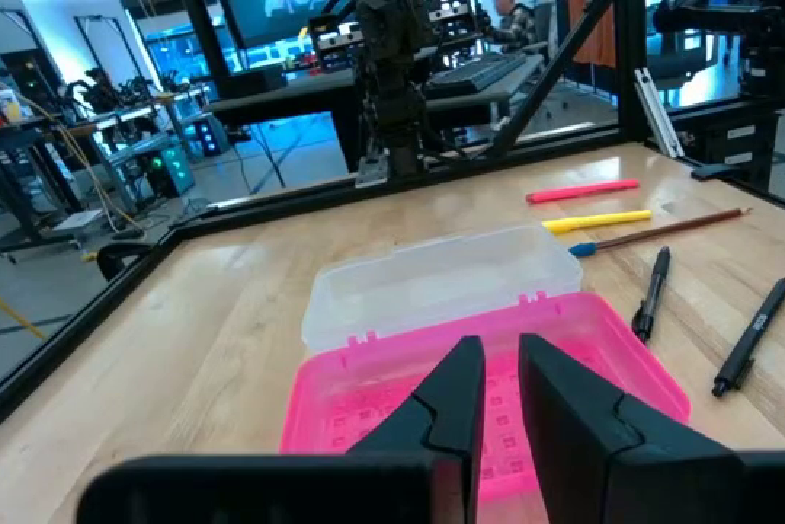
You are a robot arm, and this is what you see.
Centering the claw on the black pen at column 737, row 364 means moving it 16.5 cm to the right and 10.0 cm down.
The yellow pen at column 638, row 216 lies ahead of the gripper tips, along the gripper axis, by 39.6 cm.
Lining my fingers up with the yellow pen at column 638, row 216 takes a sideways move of 18.8 cm to the right.
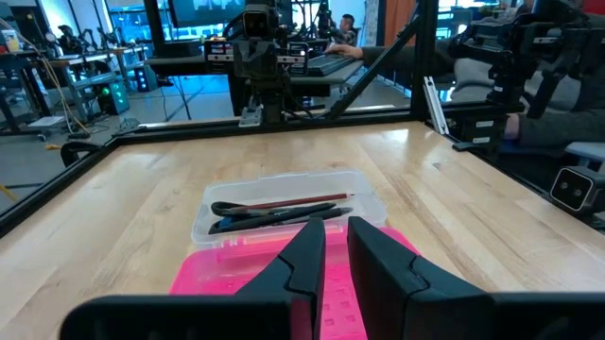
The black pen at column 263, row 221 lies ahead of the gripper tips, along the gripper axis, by 23.5 cm.
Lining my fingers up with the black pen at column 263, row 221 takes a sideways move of 6.2 cm to the left.
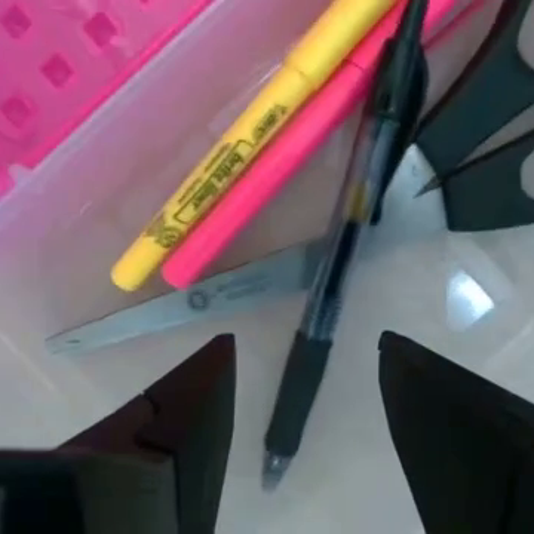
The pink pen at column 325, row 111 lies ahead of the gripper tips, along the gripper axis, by 2.2 cm.
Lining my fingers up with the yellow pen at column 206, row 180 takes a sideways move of 2.4 cm to the left.
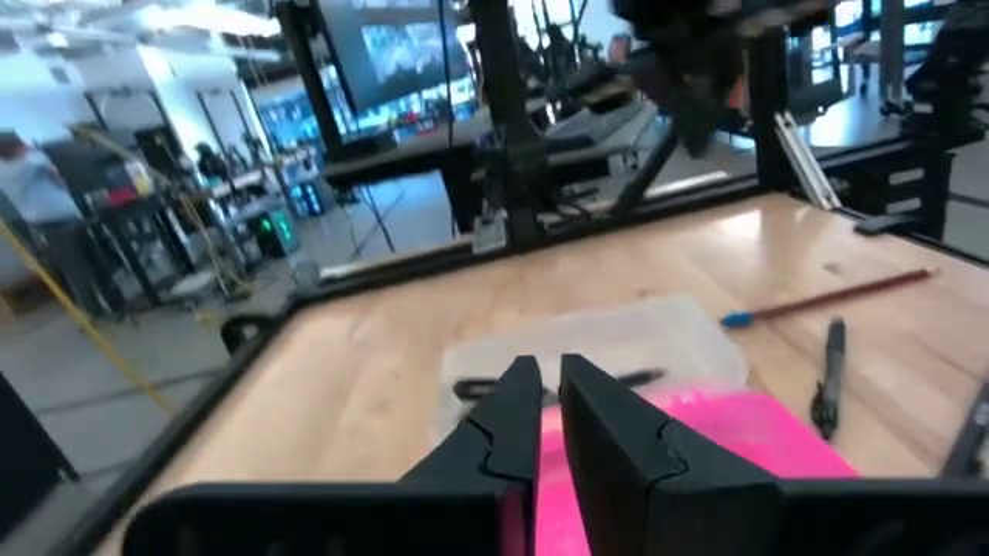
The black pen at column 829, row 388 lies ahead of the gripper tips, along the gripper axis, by 18.7 cm.
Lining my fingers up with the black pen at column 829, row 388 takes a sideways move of 20.7 cm to the right.
